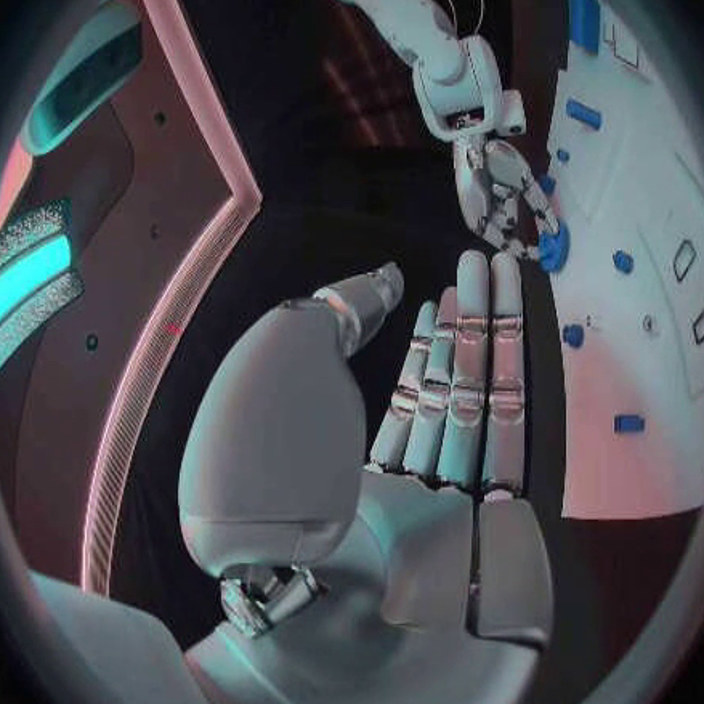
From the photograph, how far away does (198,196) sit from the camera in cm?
103.9

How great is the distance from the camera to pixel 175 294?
967 millimetres

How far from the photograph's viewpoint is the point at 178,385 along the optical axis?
87.2cm

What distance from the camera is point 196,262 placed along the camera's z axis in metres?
1.090

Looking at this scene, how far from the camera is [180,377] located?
34.99 inches
